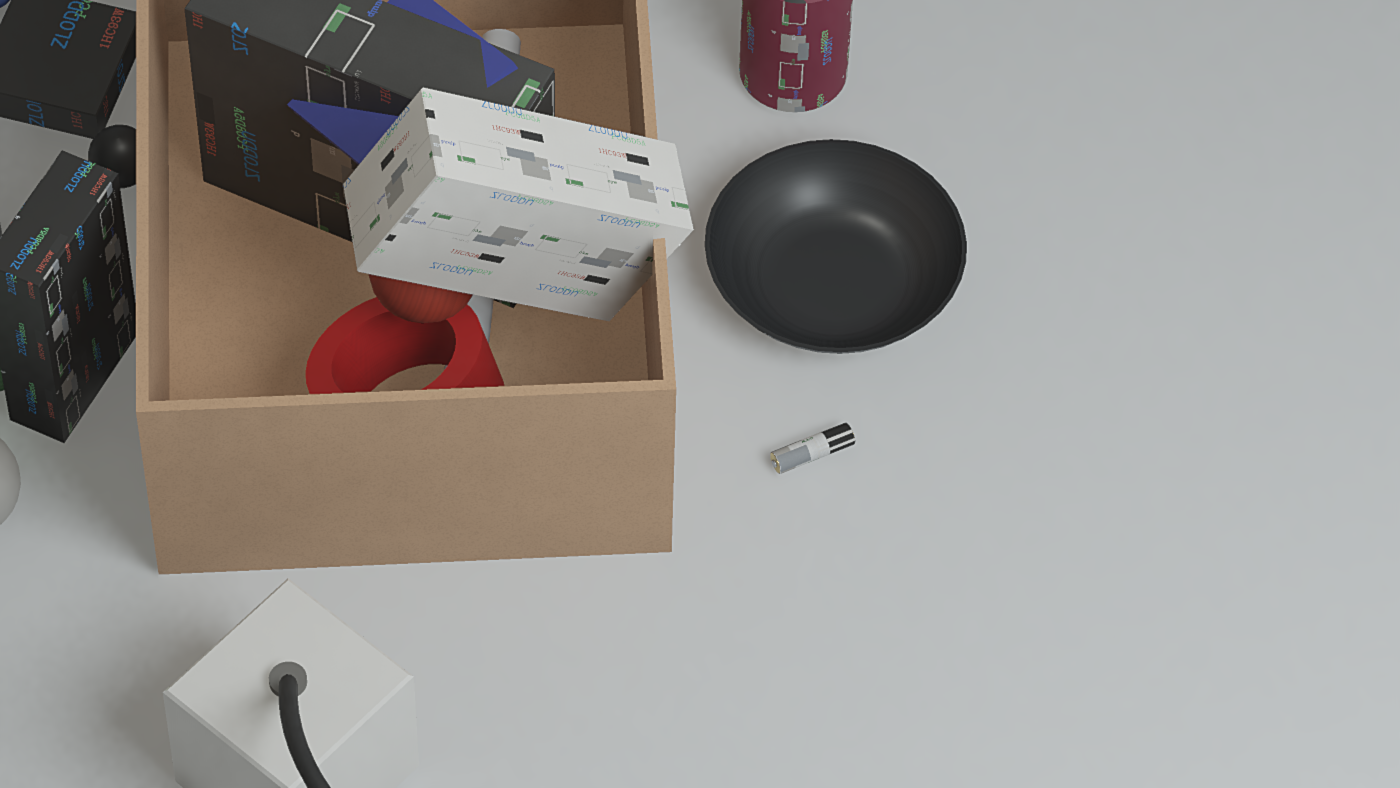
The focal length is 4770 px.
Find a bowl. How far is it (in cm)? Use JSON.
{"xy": [835, 246], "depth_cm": 292.2}
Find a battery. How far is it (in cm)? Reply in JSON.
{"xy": [812, 448], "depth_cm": 282.7}
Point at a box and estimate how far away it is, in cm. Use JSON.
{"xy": [64, 296], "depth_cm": 274.3}
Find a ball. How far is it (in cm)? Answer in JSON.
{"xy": [116, 152], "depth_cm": 291.0}
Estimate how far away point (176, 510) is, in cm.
272.8
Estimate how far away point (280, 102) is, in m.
2.831
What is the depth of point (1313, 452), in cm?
284.8
